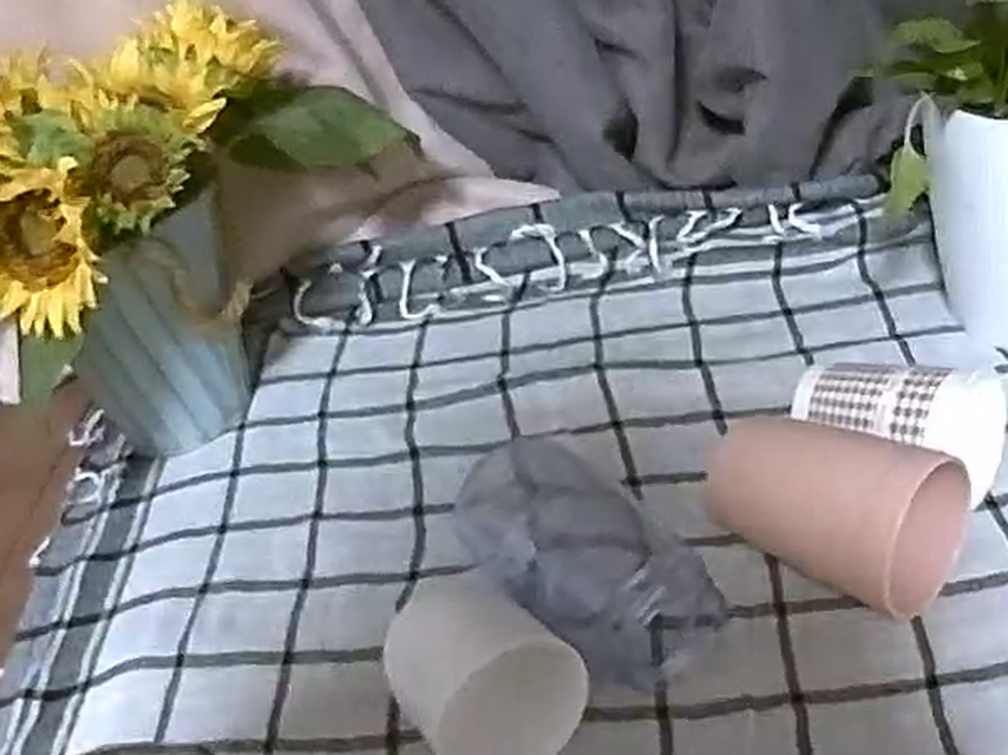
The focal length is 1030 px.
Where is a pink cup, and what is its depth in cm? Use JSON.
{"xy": [868, 514], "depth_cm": 41.4}
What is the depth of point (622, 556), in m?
0.413
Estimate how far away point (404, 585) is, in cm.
51.2
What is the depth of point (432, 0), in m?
0.648
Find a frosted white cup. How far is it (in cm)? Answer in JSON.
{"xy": [478, 673], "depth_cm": 37.7}
